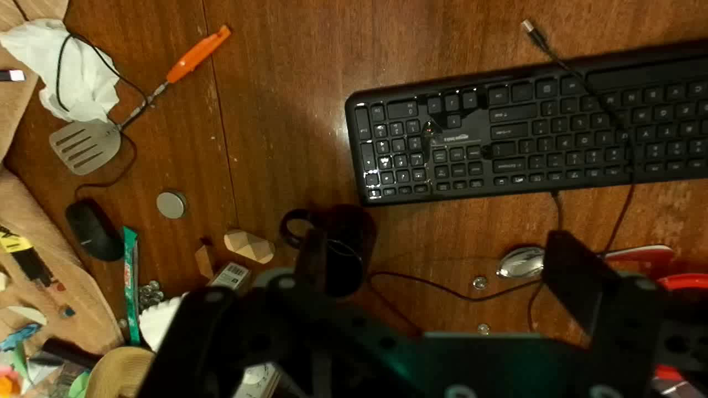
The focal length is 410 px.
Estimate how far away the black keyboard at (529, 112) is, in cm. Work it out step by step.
True span ~ 13.5 cm
Edges: (525, 67), (536, 191)
Span in pixels = sqrt((536 - 525)**2 + (191 - 67)**2) = 124 px
Depth = focal length * true span / span in pixels = 410 * 13.5 / 124 = 44.6 cm
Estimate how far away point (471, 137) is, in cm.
44.9
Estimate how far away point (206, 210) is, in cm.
58.4
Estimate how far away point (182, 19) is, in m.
0.479
